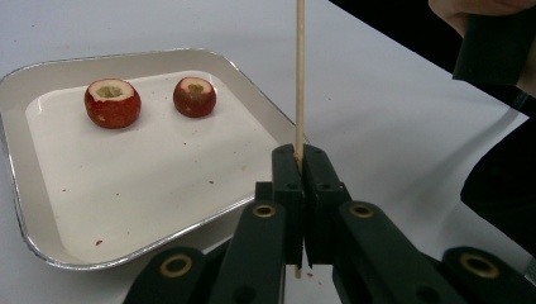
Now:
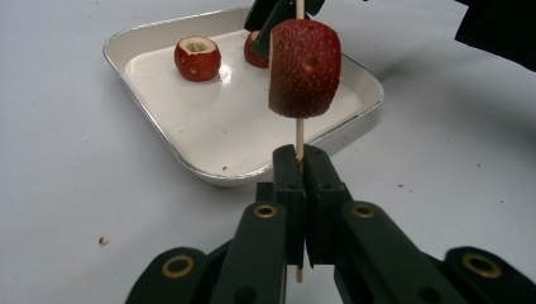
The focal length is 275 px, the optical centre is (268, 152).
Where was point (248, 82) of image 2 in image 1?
[168, 134]
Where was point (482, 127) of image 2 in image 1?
[421, 204]
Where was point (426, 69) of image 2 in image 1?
[376, 131]
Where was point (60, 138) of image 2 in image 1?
out of view
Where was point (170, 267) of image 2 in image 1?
on the gripper
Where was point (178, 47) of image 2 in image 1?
[88, 91]
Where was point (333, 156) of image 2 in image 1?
hidden
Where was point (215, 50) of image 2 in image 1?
[131, 96]
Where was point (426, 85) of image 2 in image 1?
[371, 150]
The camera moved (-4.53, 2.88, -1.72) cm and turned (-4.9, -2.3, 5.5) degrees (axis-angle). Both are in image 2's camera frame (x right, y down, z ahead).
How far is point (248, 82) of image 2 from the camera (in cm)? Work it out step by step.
In image 1: (168, 134)
Lens distortion: small
Without the rotation = (168, 134) rotated by (4.9, 2.3, -5.5) degrees = (177, 120)
Parallax in x = 177 - 248 = -71 px
Pixels from centre = 177 - 268 = -91 px
Depth = (focal length × move right - pixels from centre × move ahead) / parallax = (275 × (-4.53) - (-91) × (-1.72)) / (-71) = (-1245.75 - 156.52) / (-71) = -1402.27 / (-71) = 19.8 cm
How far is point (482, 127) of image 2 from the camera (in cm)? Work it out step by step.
In image 1: (421, 204)
Lens distortion: small
Without the rotation = (421, 204) rotated by (4.9, 2.3, -5.5) degrees = (437, 165)
Parallax in x = 437 - 482 = -45 px
Pixels from centre = 437 - 268 = 169 px
Depth = (focal length × move right - pixels from centre × move ahead) / parallax = (275 × (-4.53) - 169 × (-1.72)) / (-45) = (-1245.75 - (-290.68)) / (-45) = -955.07 / (-45) = 21.2 cm
